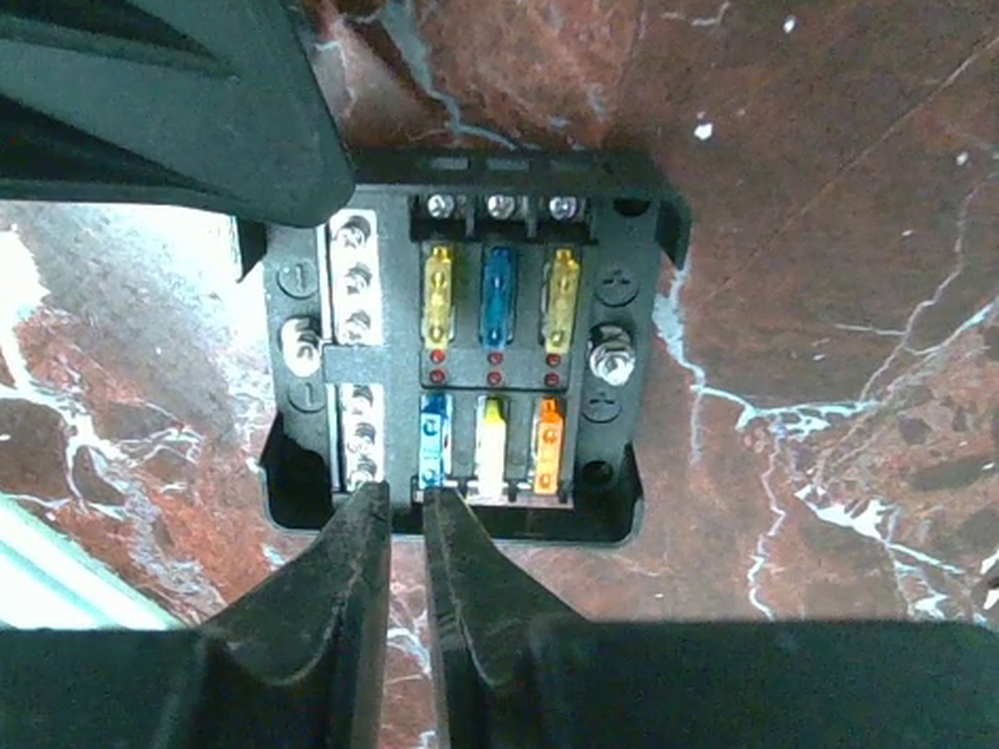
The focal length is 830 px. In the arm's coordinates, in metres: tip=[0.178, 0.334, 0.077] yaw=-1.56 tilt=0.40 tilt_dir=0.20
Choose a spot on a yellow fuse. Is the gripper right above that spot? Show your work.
Yellow fuse: pixel (564, 282)
Where the gripper would land: (401, 393)
Gap right in the image ≈ 0.032 m
Gap up in the image ≈ 0.028 m
Image right, in the arm's axes = (cos(yaw), sin(yaw)) = (cos(-1.56), sin(-1.56)) = (0.011, -1.000)
Image up, in the arm's axes = (-sin(yaw), cos(yaw)) = (1.000, 0.011)
Move = gap right · image right + gap up · image up = 0.032 · (0.011, -1.000) + 0.028 · (1.000, 0.011) = (0.028, -0.032) m
Target = tip + move = (0.178, 0.334) + (0.028, -0.032) = (0.206, 0.302) m
Length of the move = √(0.028² + (-0.032)²) = 0.043 m
Lined up (within 0.02 m)? 0.043 ≥ 0.02, so no
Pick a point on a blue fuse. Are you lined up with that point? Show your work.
Blue fuse: pixel (498, 273)
Where the gripper would land: (401, 393)
Gap right in the image ≈ 0.019 m
Gap up in the image ≈ 0.029 m
Image right, in the arm's axes = (cos(yaw), sin(yaw)) = (cos(-1.56), sin(-1.56)) = (0.011, -1.000)
Image up, in the arm's axes = (-sin(yaw), cos(yaw)) = (1.000, 0.011)
Move = gap right · image right + gap up · image up = 0.019 · (0.011, -1.000) + 0.029 · (1.000, 0.011) = (0.029, -0.019) m
Target = tip + move = (0.178, 0.334) + (0.029, -0.019) = (0.207, 0.315) m
Length of the move = √(0.029² + (-0.019)²) = 0.035 m
Lined up (within 0.02 m)? 0.035 ≥ 0.02, so no
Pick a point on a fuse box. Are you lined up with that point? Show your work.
Fuse box: pixel (460, 320)
Where the gripper would land: (401, 393)
Gap right in the image ≈ 0.012 m
Gap up in the image ≈ 0.018 m
Image right, in the arm's axes = (cos(yaw), sin(yaw)) = (cos(-1.56), sin(-1.56)) = (0.011, -1.000)
Image up, in the arm's axes = (-sin(yaw), cos(yaw)) = (1.000, 0.011)
Move = gap right · image right + gap up · image up = 0.012 · (0.011, -1.000) + 0.018 · (1.000, 0.011) = (0.018, -0.012) m
Target = tip + move = (0.178, 0.334) + (0.018, -0.012) = (0.196, 0.322) m
Length of the move = √(0.018² + (-0.012)²) = 0.022 m
Lined up (within 0.02 m)? 0.022 ≥ 0.02, so no
